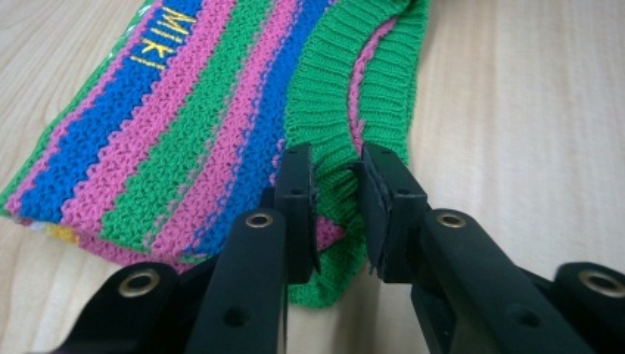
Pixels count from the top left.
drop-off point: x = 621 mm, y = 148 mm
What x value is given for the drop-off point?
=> The x value given for the drop-off point is 621 mm.
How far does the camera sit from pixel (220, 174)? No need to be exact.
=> From the lens, pixel (220, 174) is about 10 cm away.
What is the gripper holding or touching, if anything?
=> The gripper's jaws are at the green ribbed edge of a striped knitted item.
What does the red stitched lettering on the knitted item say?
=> The lettering is yellow, and reads "Miki".
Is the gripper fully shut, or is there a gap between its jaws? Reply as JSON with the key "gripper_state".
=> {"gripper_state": "gap between jaws"}
